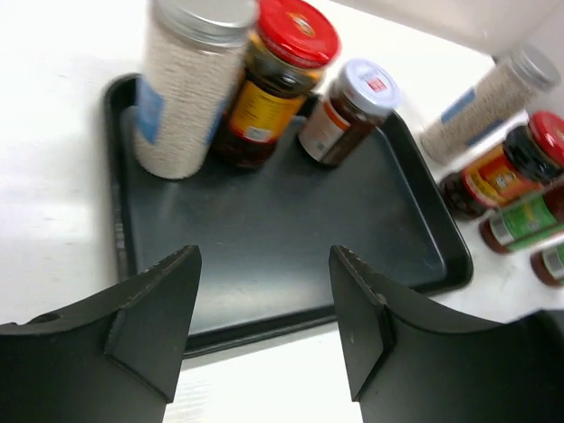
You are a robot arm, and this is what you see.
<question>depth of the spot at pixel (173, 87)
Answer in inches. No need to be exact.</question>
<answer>~8 in</answer>
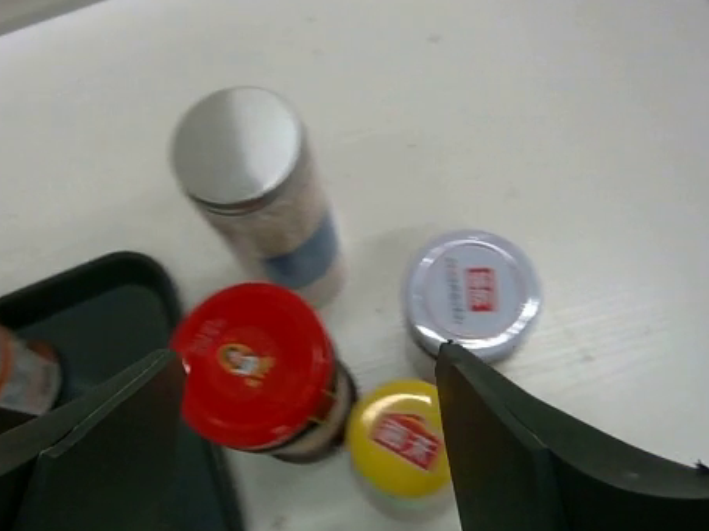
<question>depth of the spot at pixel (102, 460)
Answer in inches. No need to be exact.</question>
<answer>~4 in</answer>
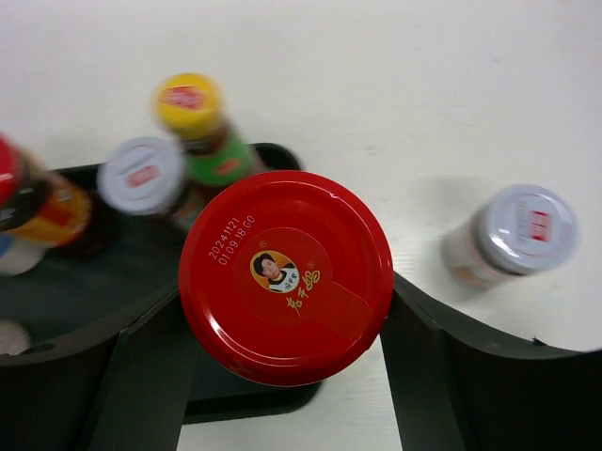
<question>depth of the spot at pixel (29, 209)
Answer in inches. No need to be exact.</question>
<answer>~10 in</answer>
